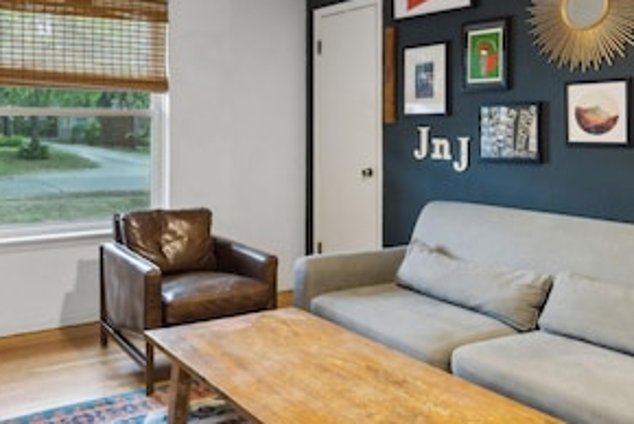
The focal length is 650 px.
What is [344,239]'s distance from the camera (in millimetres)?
4698

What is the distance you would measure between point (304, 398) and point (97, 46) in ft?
9.23

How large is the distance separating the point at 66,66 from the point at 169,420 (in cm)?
236

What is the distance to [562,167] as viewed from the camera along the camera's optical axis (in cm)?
335

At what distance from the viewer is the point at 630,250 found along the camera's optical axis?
290cm

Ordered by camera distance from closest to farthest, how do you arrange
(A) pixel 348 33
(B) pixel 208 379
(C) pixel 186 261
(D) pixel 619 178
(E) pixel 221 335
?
1. (B) pixel 208 379
2. (E) pixel 221 335
3. (D) pixel 619 178
4. (C) pixel 186 261
5. (A) pixel 348 33

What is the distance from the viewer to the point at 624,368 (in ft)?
8.14

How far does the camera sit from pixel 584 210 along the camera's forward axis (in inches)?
129

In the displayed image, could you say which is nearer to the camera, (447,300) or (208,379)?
(208,379)

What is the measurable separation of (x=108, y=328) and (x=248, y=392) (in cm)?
181

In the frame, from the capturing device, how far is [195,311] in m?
3.16

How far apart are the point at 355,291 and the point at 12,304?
205cm

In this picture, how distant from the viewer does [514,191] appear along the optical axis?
11.7 feet

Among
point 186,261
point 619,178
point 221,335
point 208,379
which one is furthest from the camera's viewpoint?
point 186,261

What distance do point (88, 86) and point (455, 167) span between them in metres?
2.29

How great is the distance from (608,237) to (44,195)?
10.2 ft

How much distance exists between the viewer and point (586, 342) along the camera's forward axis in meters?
2.75

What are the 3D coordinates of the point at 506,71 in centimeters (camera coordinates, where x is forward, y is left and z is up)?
(349, -98, 76)

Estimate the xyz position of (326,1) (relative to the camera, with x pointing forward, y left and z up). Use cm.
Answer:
(464, -6, 155)

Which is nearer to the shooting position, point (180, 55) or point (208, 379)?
point (208, 379)

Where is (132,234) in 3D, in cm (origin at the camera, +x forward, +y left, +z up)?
(357, 105, -12)

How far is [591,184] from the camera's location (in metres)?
3.24
